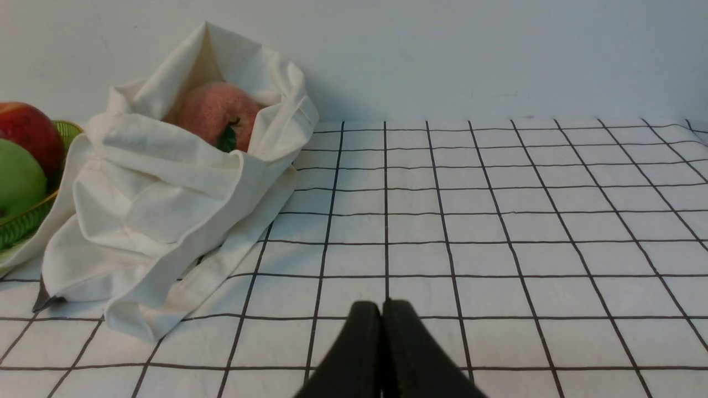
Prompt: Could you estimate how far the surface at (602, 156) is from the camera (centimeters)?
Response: 50.9 cm

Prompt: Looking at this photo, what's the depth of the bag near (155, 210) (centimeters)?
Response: 36.7 cm

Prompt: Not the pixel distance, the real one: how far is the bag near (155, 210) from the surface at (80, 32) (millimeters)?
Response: 312 mm

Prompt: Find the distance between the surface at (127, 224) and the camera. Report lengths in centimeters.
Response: 37.0 cm

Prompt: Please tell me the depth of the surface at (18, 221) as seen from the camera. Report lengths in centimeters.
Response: 39.1 cm

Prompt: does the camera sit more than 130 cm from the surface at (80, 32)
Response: nope

